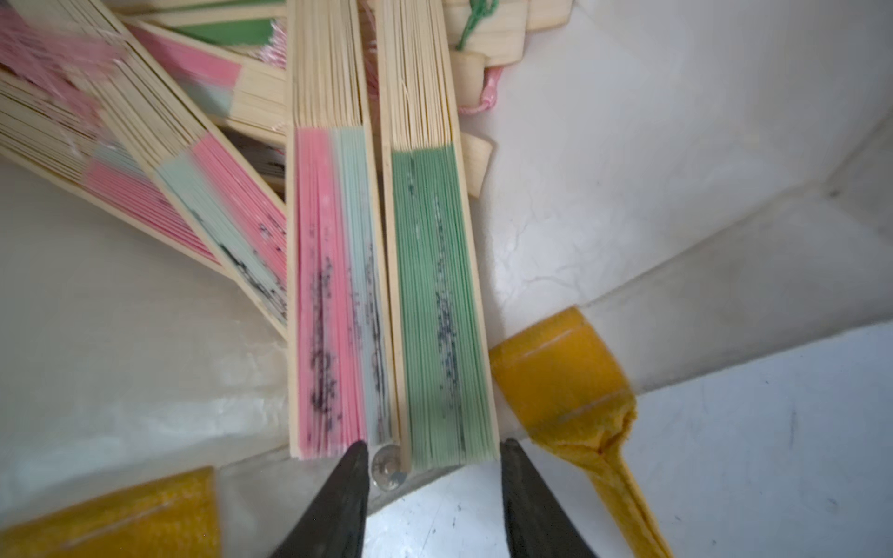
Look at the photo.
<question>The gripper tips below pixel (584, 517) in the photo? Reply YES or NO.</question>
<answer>NO.</answer>
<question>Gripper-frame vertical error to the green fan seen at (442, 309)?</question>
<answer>It's 30 mm up.</answer>
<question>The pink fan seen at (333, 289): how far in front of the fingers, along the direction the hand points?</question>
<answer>Looks like 30 mm.</answer>
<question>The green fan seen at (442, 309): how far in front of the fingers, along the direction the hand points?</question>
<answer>Looks like 31 mm.</answer>
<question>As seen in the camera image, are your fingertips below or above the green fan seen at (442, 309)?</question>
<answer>In the camera image, the fingertips are below the green fan seen at (442, 309).</answer>
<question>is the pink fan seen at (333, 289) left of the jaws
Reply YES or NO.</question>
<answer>YES</answer>
